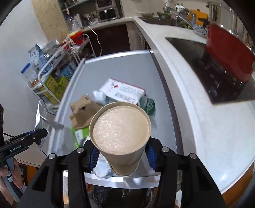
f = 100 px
closer one? the white counter seen at column 199, row 120 / the brown paper cup seen at column 120, row 129
Return JSON.
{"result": "brown paper cup"}
closer one? the white carton seen at column 121, row 92 / the green packet seen at column 79, row 134
Return JSON.
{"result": "green packet"}
closer one? the brown paper scrap seen at column 83, row 110 / the surface at column 197, row 64
Return JSON.
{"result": "surface at column 197, row 64"}
closer one? the surface at column 158, row 64 / the surface at column 127, row 59
Return JSON.
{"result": "surface at column 158, row 64"}
closer one? the surface at column 174, row 40 / the surface at column 100, row 146
Return JSON.
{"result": "surface at column 100, row 146"}
closer one? the surface at column 109, row 30 / the surface at column 92, row 133
Return JSON.
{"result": "surface at column 92, row 133"}
For the log: distance between the green packet seen at column 79, row 134 and the brown paper cup seen at column 120, row 129 in m? Return JSON.
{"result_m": 0.187}
